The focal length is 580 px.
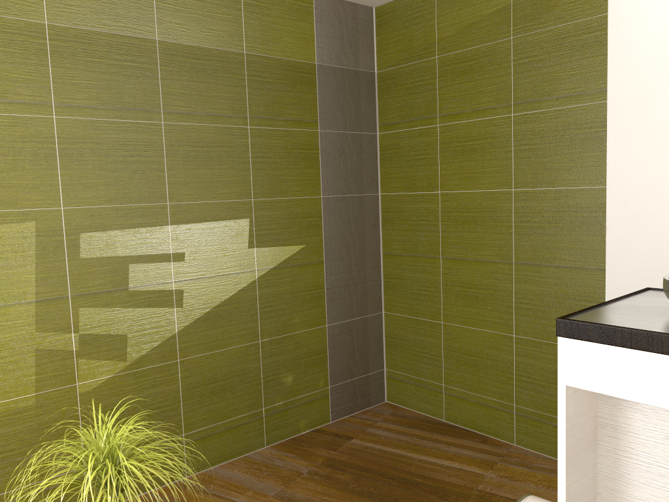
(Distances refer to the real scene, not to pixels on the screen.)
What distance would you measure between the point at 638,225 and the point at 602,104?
62 centimetres

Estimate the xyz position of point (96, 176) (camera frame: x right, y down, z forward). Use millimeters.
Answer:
(-1141, -355, 2775)

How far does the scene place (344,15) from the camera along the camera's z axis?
12.3ft

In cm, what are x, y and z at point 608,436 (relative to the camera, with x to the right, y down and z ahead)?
(86, 58, 181)

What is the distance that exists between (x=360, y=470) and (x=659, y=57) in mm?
2536

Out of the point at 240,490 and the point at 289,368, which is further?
the point at 289,368

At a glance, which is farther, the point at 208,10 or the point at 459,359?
the point at 459,359

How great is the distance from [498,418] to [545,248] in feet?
3.55

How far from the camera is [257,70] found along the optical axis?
3338 mm

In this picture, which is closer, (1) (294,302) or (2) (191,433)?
(2) (191,433)

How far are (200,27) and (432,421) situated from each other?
277 centimetres

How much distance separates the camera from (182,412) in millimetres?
3136

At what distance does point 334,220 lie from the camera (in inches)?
149

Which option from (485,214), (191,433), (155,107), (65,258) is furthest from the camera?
(485,214)

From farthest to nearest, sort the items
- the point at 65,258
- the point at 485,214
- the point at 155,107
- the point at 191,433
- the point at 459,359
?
the point at 459,359
the point at 485,214
the point at 191,433
the point at 155,107
the point at 65,258

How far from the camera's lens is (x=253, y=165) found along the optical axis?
3349 millimetres

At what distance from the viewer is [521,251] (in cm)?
326

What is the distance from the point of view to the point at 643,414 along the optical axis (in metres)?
1.73

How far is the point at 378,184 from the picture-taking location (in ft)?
13.2

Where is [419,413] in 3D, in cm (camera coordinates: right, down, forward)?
(58, 111, 395)

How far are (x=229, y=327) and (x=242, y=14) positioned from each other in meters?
1.77

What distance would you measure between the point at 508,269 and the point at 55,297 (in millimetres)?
2386

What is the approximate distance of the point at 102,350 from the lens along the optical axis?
284cm
